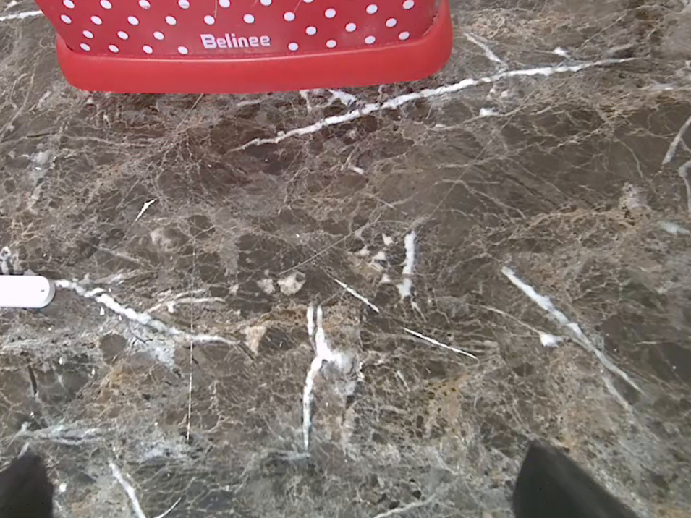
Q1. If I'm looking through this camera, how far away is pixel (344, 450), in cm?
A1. 26.7 cm

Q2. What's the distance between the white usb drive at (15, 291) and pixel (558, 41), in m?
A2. 0.394 m

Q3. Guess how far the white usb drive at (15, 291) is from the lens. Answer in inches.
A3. 11.1 in

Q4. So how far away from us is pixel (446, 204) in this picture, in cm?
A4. 31.0 cm

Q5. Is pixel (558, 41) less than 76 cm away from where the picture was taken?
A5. Yes

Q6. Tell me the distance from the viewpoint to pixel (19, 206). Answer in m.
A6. 0.308 m

